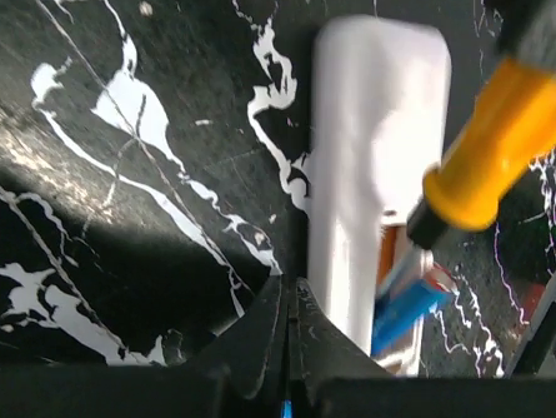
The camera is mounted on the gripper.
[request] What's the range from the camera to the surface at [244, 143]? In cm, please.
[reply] 13.6 centimeters.
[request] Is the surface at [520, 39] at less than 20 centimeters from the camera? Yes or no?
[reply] Yes.
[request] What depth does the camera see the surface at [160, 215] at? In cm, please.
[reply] 12.4 centimeters.
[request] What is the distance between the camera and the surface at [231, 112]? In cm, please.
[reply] 13.2 centimeters.
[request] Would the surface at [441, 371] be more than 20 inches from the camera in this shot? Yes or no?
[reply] No.
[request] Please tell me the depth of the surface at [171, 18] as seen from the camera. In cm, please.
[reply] 11.7 centimeters.
